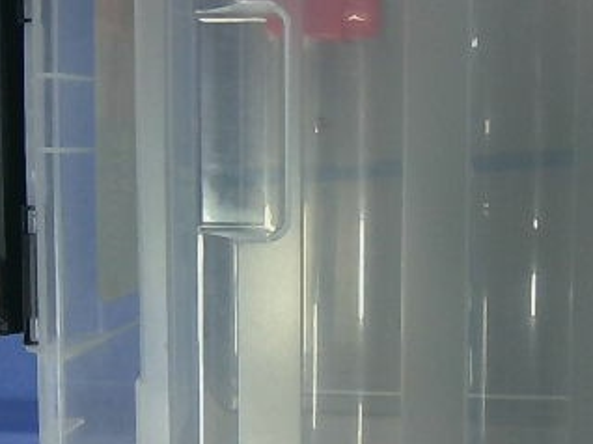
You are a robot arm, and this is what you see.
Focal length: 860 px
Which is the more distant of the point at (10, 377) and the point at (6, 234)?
The point at (10, 377)
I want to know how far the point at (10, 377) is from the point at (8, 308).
7.2 inches
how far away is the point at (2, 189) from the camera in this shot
13.2 inches
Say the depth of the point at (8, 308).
13.4 inches
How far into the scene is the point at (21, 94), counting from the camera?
13.5 inches
